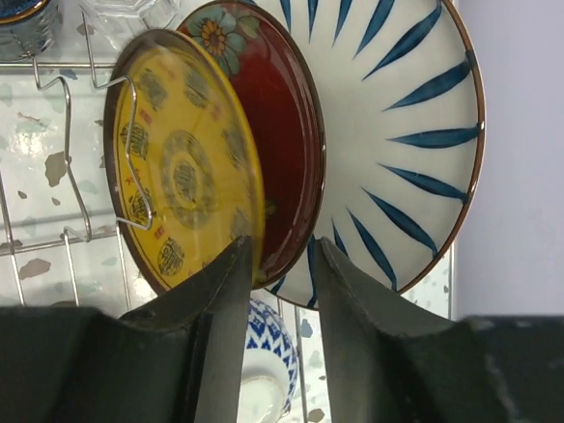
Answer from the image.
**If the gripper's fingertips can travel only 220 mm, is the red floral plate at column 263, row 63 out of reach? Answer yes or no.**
No

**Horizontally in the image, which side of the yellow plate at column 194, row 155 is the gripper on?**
Right

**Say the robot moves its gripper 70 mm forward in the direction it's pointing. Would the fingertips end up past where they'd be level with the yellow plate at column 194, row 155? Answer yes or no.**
Yes

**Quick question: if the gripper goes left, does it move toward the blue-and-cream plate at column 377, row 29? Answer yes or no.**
No

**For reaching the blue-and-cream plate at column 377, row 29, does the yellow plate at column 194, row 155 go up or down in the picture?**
Up

